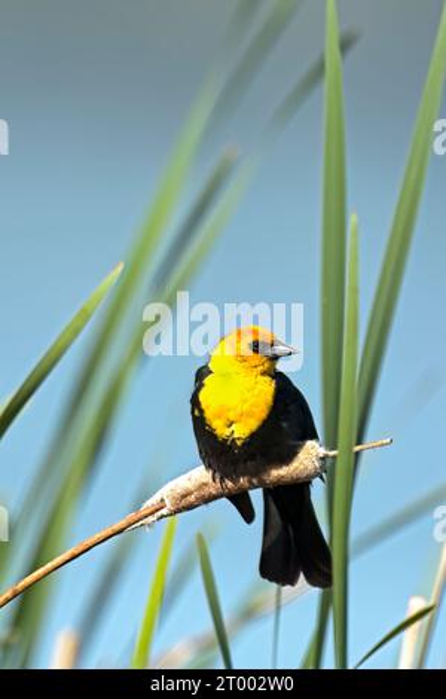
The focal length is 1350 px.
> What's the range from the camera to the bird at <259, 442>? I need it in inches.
The distance between the lens and the bird at <259, 442> is 38.4 inches.
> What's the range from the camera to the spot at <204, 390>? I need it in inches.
The distance between the lens and the spot at <204, 390> is 39.6 inches.
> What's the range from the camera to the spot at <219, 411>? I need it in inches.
The distance between the lens and the spot at <219, 411> is 39.2 inches.
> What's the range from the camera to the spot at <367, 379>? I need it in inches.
The distance between the lens and the spot at <367, 379> is 26.2 inches.
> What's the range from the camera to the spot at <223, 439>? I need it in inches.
The distance between the lens and the spot at <223, 439> is 39.2 inches.
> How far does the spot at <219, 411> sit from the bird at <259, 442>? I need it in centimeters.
Measured point to point, the bird at <259, 442> and the spot at <219, 411> are 4.1 centimeters apart.
